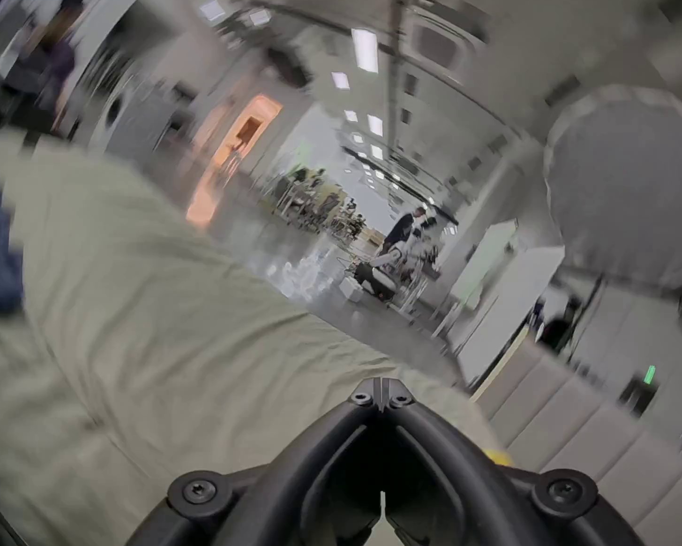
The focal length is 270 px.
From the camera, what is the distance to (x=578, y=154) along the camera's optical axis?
68.8cm

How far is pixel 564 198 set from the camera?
81.5cm

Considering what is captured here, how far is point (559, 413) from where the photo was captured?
1.680 ft

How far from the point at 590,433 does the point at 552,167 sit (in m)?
1.015

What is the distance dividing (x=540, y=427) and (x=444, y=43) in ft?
12.005

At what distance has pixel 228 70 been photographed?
473.9 cm

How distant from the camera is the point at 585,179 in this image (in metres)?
0.698

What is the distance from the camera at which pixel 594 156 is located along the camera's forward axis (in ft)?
2.067

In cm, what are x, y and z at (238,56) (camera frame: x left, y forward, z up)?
(266.9, 468.2, 500.1)

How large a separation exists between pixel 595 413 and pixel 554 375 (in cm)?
25.3

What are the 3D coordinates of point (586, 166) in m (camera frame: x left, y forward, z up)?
(-0.944, 0.674, 0.426)

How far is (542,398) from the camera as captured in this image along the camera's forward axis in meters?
0.613

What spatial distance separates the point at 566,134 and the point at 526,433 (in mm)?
1137

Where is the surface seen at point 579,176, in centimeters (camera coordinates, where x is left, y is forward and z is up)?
(-93.6, 71.9, 39.5)

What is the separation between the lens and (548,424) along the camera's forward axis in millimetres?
525

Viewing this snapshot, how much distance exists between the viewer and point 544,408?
57.7 centimetres
